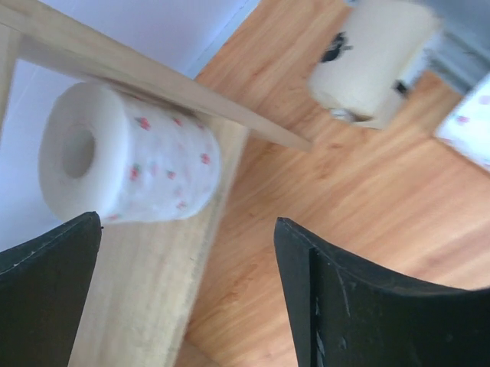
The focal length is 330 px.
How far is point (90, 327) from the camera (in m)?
0.402
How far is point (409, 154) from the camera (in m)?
0.406
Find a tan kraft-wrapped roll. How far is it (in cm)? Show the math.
Location: (374, 63)
Opposite edges: (338, 33), (414, 84)
Span in the image = √((414 − 338)² + (84 − 33)²) = 92 px
Real span ≈ 10.1 cm
Distance = focal length × real span ÷ span in the image = 330 × 10.1 ÷ 92 = 36.2 cm
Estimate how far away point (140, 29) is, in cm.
49.2
